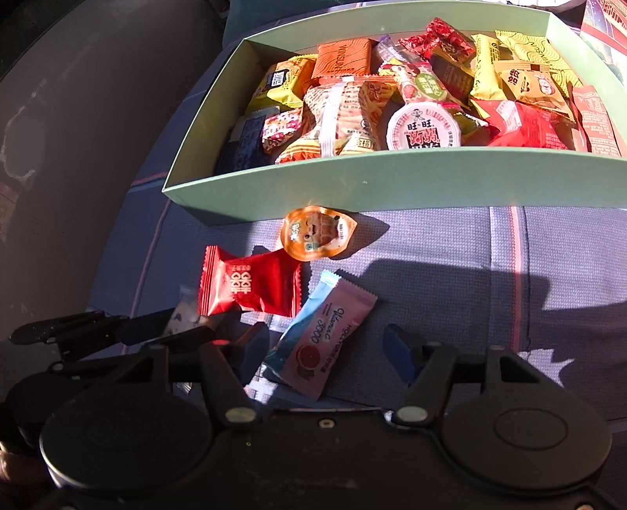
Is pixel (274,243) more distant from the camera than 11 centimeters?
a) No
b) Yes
b) Yes
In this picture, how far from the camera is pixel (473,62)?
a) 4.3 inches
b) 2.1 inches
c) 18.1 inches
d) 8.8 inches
d) 8.8 inches
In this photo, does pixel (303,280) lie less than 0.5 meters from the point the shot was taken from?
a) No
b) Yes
b) Yes
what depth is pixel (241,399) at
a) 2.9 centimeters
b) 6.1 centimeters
b) 6.1 centimeters
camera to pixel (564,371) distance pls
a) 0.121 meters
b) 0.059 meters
a) 0.121 meters
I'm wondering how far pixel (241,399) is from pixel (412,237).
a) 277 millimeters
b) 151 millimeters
b) 151 millimeters
